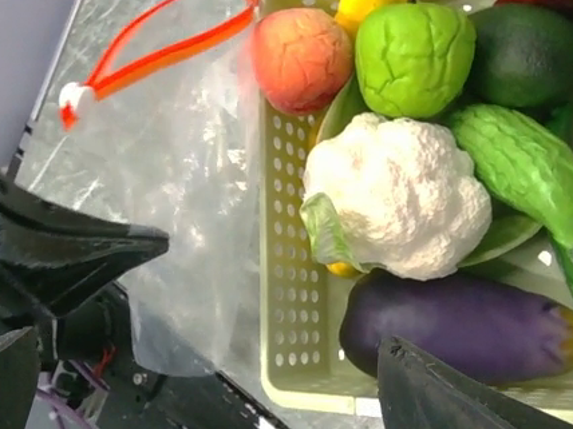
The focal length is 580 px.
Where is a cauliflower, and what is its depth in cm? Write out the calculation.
Pixel: (398, 201)
Endpoints: (304, 180), (490, 213)
Size in pixels = √((490 − 304)² + (213 − 180)²) = 189 px
True size ≈ 10.3 cm
Depth = focal length × true size / size in pixels = 580 × 10.3 / 189 = 31.6 cm
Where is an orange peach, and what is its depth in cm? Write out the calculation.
Pixel: (300, 43)
Endpoints: (292, 8), (313, 111)
Size in pixels = √((313 − 292)² + (111 − 8)²) = 105 px
True size ≈ 6.3 cm
Depth = focal length × true size / size in pixels = 580 × 6.3 / 105 = 34.8 cm
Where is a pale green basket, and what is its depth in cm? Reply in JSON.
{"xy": [327, 386], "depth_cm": 38.1}
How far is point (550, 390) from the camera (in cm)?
33.1
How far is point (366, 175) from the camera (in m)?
0.309
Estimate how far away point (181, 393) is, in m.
0.523
